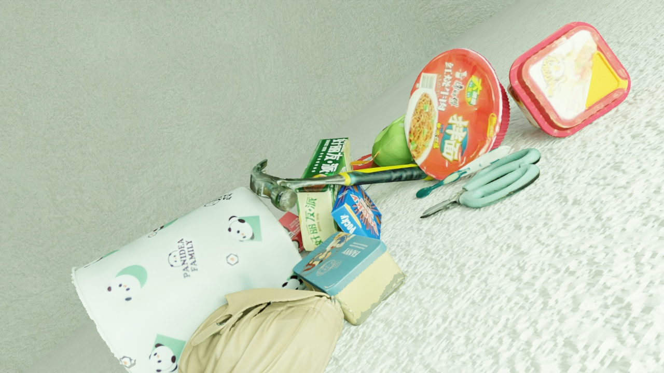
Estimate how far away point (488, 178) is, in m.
0.605
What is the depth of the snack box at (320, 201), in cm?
84.4
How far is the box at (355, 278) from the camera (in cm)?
57.6
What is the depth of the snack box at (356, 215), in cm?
72.1
